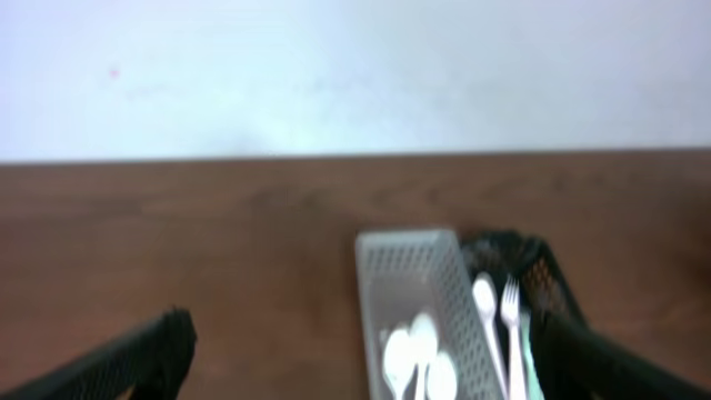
Please say distance from gripper finger tip until the white spoon seen at column 398, row 360.
1. 7.3 inches 2. 15.0 inches
2
